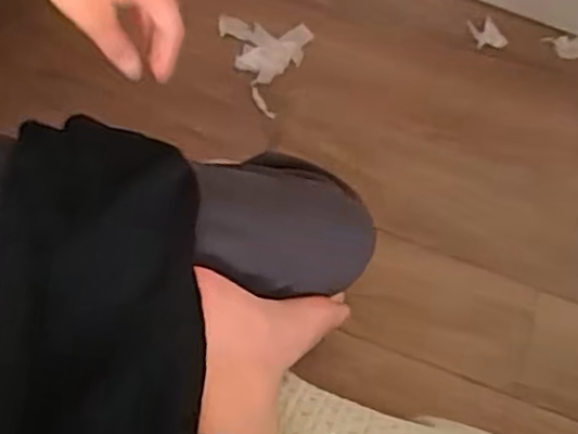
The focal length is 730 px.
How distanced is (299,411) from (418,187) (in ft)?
1.94

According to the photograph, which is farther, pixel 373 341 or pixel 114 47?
pixel 373 341

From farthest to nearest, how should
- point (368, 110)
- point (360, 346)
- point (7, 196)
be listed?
1. point (368, 110)
2. point (360, 346)
3. point (7, 196)

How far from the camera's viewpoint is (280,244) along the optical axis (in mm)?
537

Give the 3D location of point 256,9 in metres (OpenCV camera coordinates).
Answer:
(-0.049, -0.296, 1.079)

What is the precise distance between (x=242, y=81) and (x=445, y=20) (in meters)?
0.31

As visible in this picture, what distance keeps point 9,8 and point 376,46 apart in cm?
53.2

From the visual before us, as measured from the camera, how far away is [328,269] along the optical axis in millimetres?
563

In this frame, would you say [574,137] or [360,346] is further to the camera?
[574,137]

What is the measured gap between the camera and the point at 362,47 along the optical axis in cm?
109.2

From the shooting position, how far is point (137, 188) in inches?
18.01

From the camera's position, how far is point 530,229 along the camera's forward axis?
1040mm

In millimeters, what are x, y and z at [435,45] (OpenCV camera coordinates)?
(210, -247, 1105)

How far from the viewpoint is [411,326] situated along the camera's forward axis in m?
0.99

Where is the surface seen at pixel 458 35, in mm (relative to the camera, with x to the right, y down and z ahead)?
(243, -261, 1108)

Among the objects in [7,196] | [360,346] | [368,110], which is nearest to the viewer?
[7,196]

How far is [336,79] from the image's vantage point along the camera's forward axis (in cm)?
106.9

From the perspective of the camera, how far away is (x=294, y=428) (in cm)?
49.3

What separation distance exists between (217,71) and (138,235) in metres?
0.64

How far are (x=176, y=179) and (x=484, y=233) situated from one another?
0.67 meters

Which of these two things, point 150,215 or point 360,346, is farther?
point 360,346

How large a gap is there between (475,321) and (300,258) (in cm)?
52.7

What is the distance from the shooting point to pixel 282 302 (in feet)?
1.77
